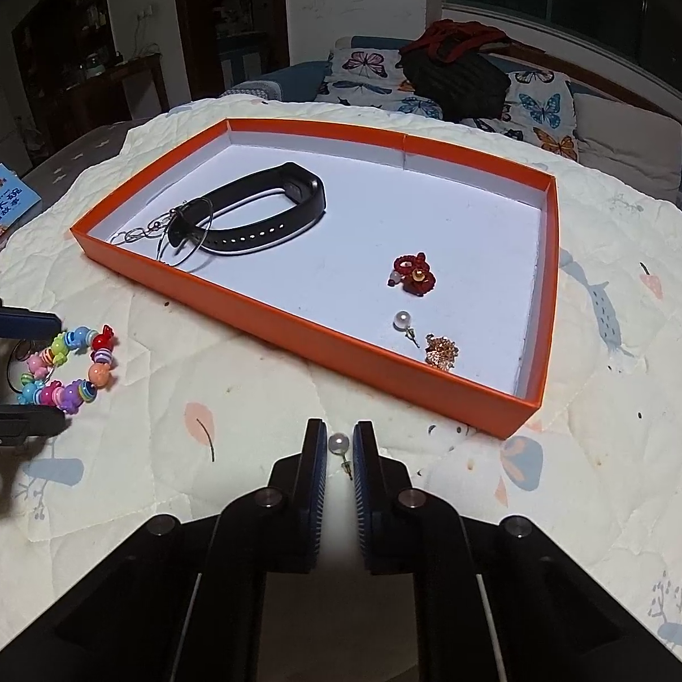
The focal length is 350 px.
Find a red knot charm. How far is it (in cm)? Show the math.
Location: (415, 274)
Edge pixels: (393, 267), (436, 278)
Span in pixels = √((436 - 393)² + (278 - 267)²) = 44 px
Actual span ≈ 2.2 cm
Distance from the camera = focal length · actual span / span in pixels = 350 · 2.2 / 44 = 17.5 cm
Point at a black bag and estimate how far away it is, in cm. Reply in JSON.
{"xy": [454, 81], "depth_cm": 110.4}
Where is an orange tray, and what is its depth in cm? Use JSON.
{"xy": [279, 326], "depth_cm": 13.4}
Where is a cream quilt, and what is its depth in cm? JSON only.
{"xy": [222, 389], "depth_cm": 14.1}
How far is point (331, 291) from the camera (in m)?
0.17
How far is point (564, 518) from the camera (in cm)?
9.8
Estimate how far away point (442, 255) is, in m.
0.18
